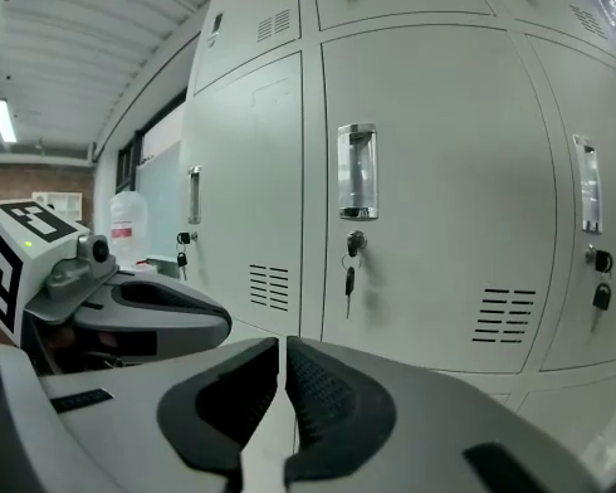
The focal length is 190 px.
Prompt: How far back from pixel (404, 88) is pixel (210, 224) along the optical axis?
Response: approximately 0.130 metres

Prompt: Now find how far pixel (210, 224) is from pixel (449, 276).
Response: approximately 0.343 metres

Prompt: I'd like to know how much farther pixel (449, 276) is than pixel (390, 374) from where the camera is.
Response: approximately 0.112 metres

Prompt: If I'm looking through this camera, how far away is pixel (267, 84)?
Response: approximately 0.232 metres

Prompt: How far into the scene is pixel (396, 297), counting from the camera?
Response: approximately 0.198 metres

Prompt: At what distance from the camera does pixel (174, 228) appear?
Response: approximately 1.602 metres

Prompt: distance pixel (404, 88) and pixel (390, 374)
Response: approximately 0.260 metres

